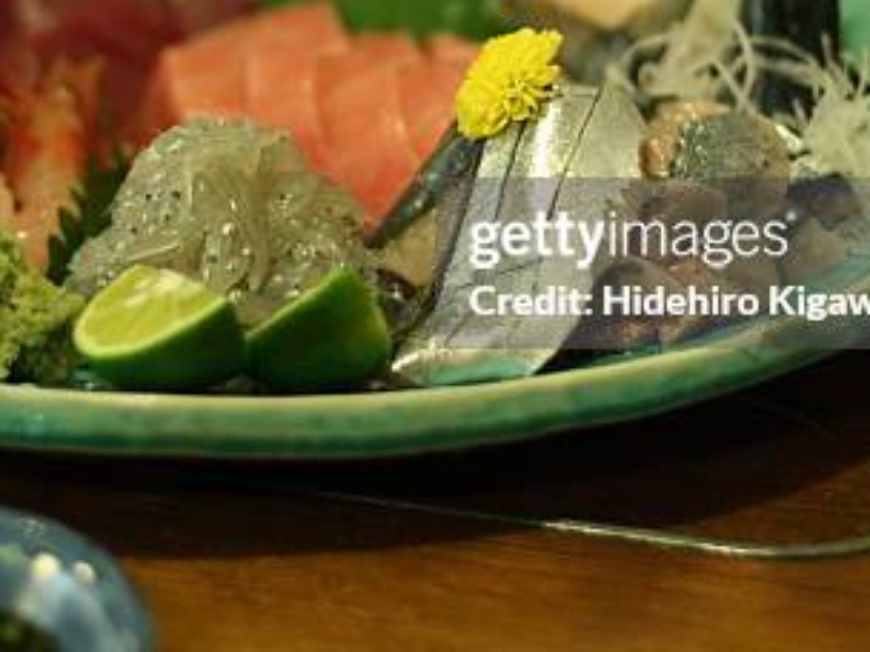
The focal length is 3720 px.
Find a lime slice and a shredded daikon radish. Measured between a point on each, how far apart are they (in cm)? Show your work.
Lime slice: at (161, 333), depth ≈ 64.3 cm
Shredded daikon radish: at (862, 124), depth ≈ 72.2 cm
Gap in the image plane ≈ 13.8 cm
Depth gap = 72.2 − 64.3 = 7.9 cm
Distance = √(gap in the image plane² + depth gap²) = √(13.8² + 7.9²) = 15.9 cm
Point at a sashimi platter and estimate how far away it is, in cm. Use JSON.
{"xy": [236, 132], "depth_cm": 68.5}
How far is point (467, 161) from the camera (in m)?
0.68
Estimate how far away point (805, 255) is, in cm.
68.0
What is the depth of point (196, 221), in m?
0.67
